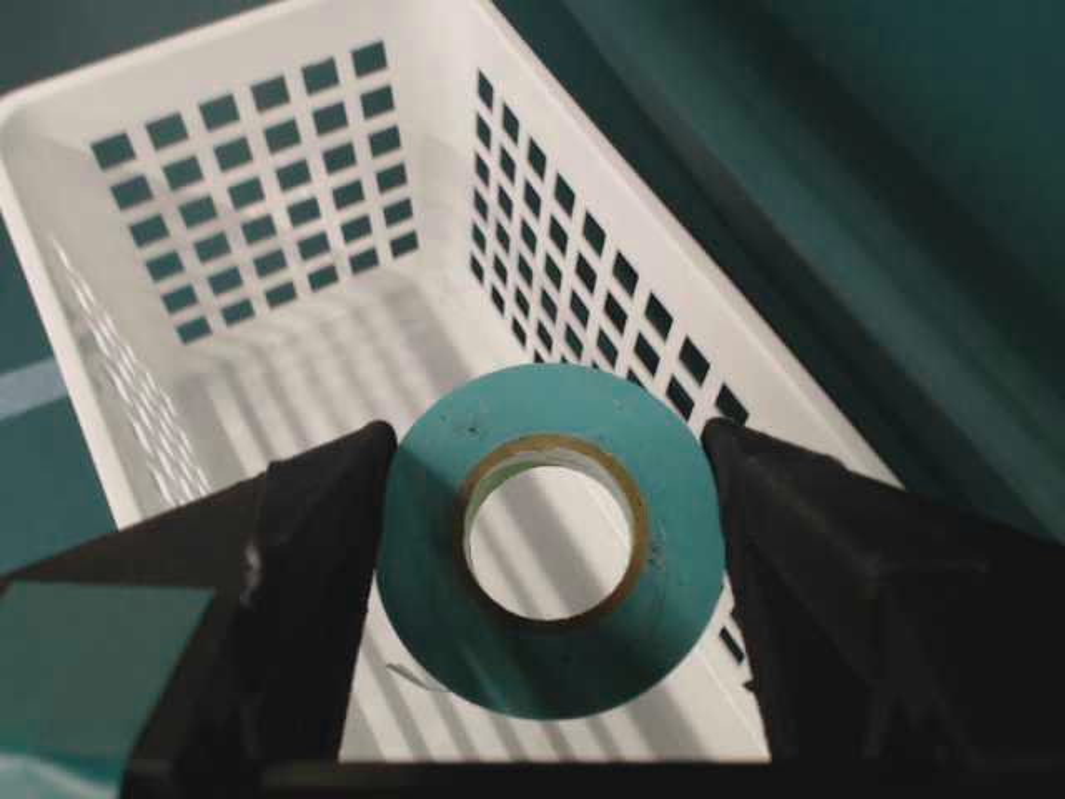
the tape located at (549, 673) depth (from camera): 13.8 cm
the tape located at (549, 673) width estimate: 4.5 cm
